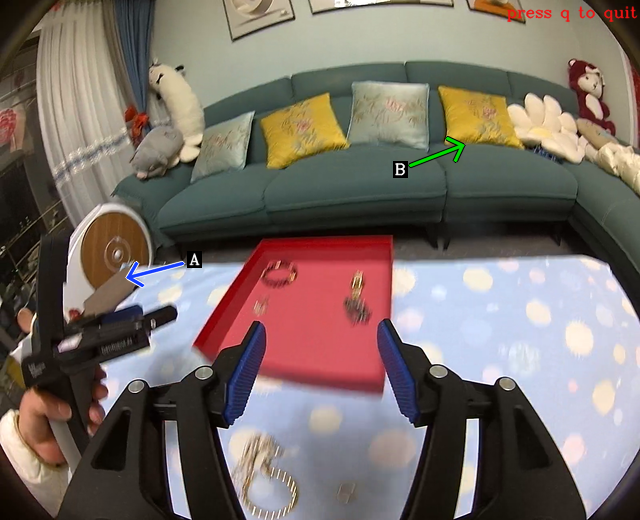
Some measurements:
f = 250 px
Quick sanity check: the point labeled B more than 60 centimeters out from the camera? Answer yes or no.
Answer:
yes
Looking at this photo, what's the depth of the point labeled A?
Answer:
53.2 centimeters
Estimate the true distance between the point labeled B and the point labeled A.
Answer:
138.5 centimeters
